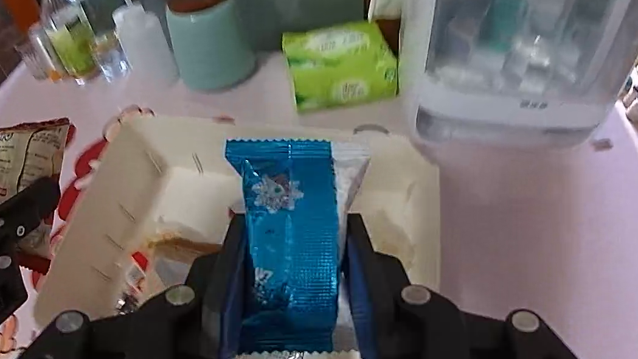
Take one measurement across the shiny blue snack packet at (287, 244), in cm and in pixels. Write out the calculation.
True size ~ 2.5 cm
Edge pixels: (248, 247), (338, 241)
Size in pixels = sqrt((338 - 248)**2 + (247 - 241)**2) = 90 px
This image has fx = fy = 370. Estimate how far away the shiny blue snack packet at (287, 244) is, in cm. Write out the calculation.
Depth = focal length * true size / size in pixels = 370 * 2.5 / 90 = 10.3 cm
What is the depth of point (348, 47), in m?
0.428
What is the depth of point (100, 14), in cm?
52.7
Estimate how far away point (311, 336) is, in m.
0.093
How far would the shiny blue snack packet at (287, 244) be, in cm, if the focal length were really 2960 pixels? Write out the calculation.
Depth = focal length * true size / size in pixels = 2960 * 2.5 / 90 = 82.2 cm
